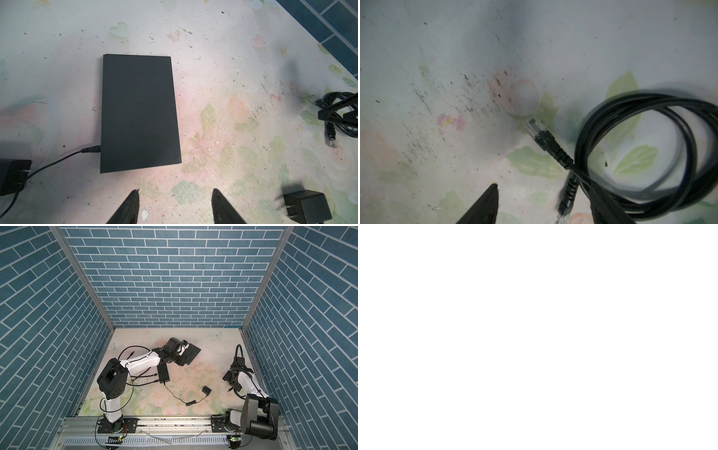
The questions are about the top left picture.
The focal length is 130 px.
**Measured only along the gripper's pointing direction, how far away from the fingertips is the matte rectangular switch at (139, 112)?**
4.0 in

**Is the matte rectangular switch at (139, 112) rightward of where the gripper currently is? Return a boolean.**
false

